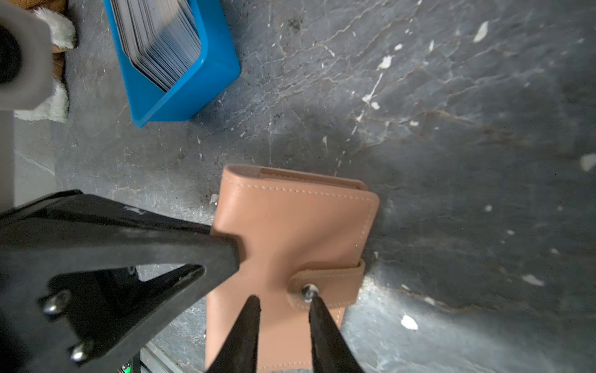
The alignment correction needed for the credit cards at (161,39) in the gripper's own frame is 8 centimetres left and 11 centimetres up.
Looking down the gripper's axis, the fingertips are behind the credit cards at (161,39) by 9 centimetres.
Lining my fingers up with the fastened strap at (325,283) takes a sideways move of 2 centimetres right.
